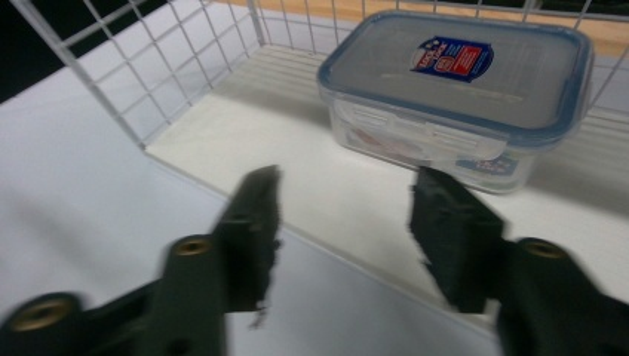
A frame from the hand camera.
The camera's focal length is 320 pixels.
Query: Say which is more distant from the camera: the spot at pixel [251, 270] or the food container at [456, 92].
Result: the food container at [456, 92]
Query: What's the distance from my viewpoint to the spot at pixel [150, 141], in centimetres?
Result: approx. 27.1 centimetres
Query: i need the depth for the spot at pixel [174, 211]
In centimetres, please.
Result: approx. 22.0 centimetres
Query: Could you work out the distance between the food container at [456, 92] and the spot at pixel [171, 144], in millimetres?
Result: approx. 197 millimetres
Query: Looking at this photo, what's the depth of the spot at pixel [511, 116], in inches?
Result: approx. 5.4 inches
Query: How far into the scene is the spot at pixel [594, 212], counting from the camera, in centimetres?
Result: approx. 15.8 centimetres
